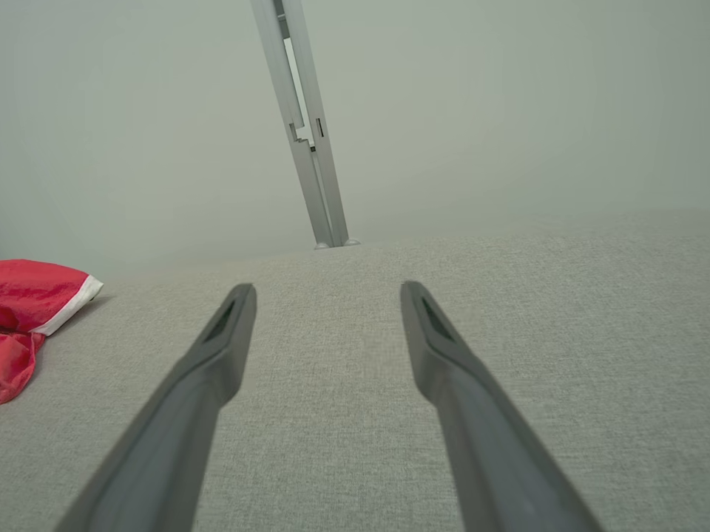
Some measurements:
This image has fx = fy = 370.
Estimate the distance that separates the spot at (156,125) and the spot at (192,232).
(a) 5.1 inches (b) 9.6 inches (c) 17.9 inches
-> (b)
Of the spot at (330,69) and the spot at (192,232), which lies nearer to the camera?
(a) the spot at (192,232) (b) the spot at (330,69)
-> (b)
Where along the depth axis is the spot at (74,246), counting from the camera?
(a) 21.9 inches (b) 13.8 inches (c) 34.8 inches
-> (c)
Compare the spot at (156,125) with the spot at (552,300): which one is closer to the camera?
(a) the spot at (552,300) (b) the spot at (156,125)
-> (a)
